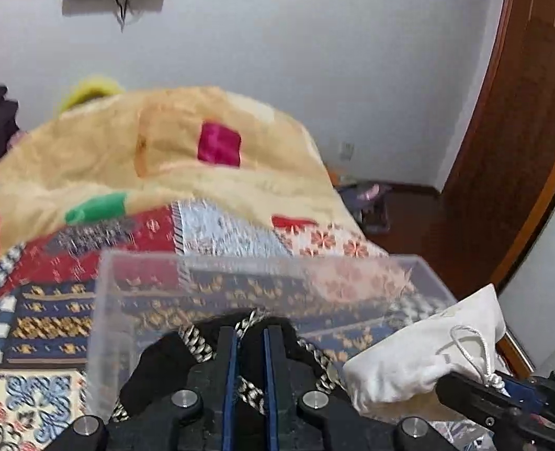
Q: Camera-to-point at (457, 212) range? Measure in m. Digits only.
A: 1.93
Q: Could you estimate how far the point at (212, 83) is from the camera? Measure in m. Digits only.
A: 1.29
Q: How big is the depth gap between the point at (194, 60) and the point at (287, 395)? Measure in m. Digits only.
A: 1.12
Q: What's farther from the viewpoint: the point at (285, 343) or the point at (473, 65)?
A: point at (473, 65)
